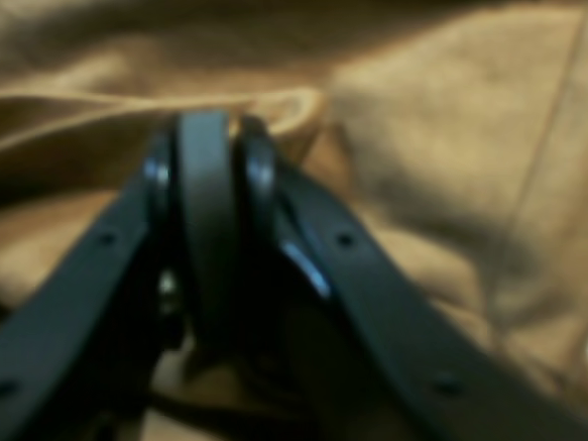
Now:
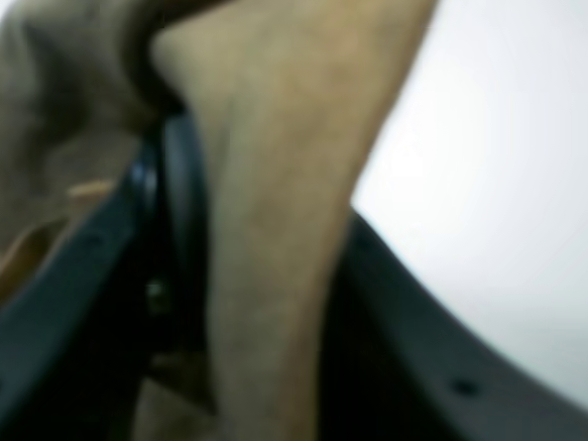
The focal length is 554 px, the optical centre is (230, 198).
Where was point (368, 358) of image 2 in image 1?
on the gripper
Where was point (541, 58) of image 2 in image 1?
out of view
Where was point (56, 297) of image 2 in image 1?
on the gripper
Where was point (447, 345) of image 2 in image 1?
on the gripper
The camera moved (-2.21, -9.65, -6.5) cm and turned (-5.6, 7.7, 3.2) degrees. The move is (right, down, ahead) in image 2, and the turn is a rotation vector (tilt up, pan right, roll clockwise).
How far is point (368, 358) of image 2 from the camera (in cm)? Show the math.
In image 1: it moves with the camera, so can't triangulate
Depth ≈ 6.6 cm
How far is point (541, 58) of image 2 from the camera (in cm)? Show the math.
In image 1: out of view, so can't triangulate
Depth ≈ 22.7 cm
